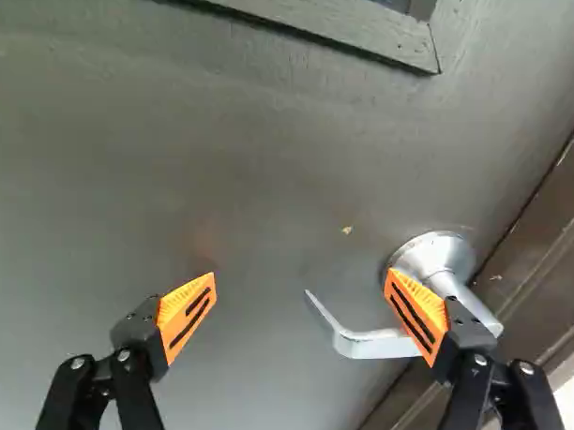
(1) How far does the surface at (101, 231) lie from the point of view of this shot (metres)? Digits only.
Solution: 0.162
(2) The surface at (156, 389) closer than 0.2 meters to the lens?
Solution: No
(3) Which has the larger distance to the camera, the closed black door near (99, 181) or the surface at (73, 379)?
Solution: closed black door near (99, 181)
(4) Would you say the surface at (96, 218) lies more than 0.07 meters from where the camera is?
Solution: Yes
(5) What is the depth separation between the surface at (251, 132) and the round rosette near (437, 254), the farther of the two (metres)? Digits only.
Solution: 0.044
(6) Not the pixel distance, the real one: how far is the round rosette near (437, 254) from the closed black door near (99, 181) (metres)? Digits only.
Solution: 0.260
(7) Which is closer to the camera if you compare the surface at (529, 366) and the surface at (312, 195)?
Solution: surface at (529, 366)
